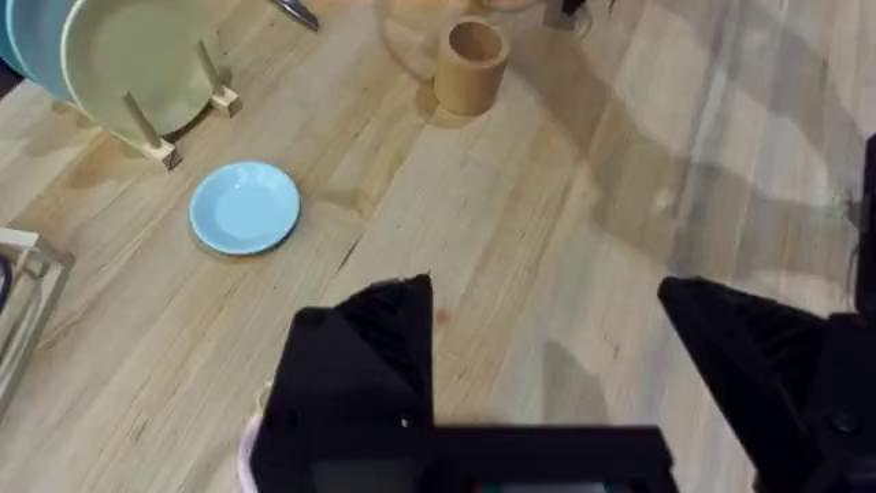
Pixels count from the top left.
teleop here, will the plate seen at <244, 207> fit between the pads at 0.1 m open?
yes

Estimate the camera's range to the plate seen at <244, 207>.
I'd estimate 37.5 cm.

